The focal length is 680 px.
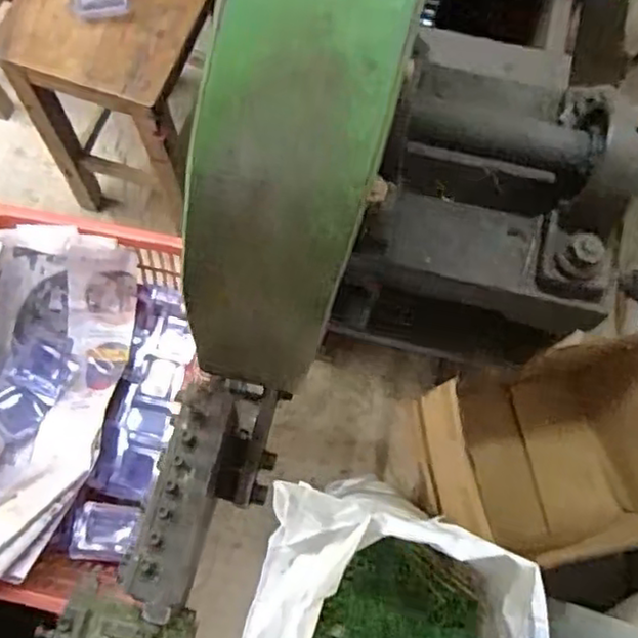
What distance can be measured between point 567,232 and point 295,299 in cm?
20.5

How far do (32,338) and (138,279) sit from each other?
0.17 metres

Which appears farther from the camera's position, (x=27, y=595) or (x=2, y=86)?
(x=2, y=86)

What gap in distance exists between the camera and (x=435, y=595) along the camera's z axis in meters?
0.82

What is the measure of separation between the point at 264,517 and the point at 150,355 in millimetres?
355

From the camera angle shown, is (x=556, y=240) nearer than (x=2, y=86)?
Yes

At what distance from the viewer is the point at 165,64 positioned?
35.98 inches

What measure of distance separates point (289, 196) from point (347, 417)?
1.02 metres

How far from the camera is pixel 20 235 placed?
3.008 ft

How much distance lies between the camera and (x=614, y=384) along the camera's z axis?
1.18 meters

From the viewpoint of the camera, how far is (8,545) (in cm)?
73.9

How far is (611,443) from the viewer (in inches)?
47.48

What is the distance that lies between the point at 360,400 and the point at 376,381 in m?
0.04

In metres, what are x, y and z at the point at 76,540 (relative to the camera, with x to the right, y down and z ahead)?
(-0.322, 0.291, 0.881)

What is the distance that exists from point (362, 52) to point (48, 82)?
82.7cm

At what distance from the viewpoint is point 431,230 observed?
433 mm

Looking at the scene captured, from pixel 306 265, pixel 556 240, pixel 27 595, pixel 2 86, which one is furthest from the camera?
pixel 2 86

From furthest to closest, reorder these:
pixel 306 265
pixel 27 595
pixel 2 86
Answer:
pixel 2 86
pixel 27 595
pixel 306 265

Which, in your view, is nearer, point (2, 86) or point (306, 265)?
point (306, 265)

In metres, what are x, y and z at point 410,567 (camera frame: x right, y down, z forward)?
(0.106, 0.299, 0.837)

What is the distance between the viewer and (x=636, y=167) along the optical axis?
391 millimetres

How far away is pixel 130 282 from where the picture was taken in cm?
97.9

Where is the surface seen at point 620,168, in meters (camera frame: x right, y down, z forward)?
(0.166, -0.084, 0.393)
